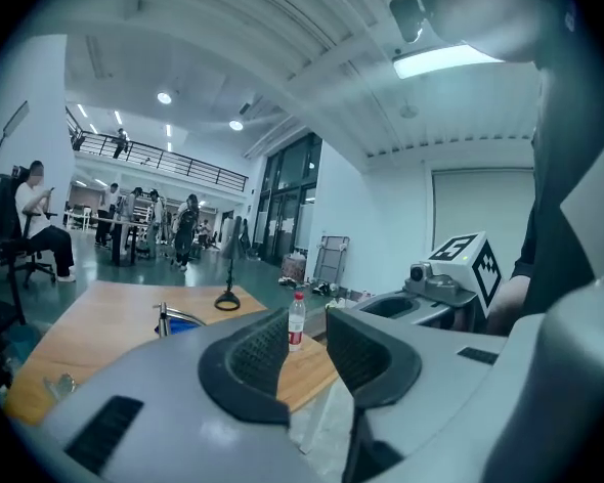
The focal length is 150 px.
How far away from the viewer does pixel (287,185) sit? Give it in m.
4.71
Which has the lower depth value, pixel (302,130) or pixel (236,202)?
pixel (302,130)
What's the range from the camera to pixel (295,181)? Give it in m.
4.49
